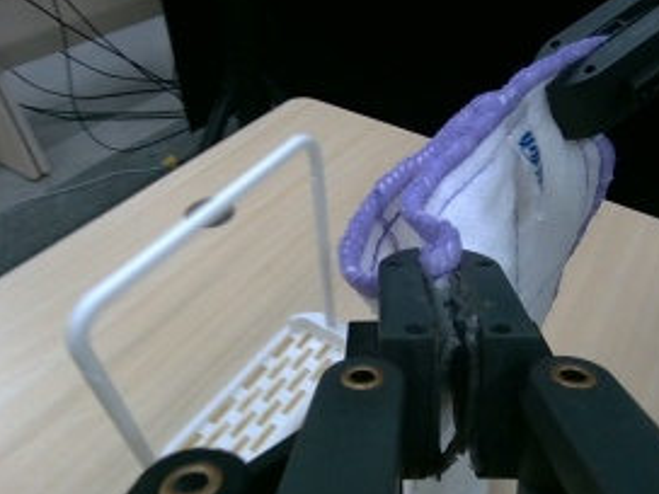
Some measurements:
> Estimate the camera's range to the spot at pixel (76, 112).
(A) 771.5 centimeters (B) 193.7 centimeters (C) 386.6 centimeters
B
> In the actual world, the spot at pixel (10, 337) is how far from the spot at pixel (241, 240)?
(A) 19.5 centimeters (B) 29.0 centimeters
A
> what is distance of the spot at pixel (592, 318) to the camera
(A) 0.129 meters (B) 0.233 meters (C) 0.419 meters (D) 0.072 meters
C
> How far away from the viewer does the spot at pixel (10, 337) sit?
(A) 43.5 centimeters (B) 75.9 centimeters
A
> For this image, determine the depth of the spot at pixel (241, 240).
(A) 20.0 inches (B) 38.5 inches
A
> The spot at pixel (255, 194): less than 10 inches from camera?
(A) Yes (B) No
B
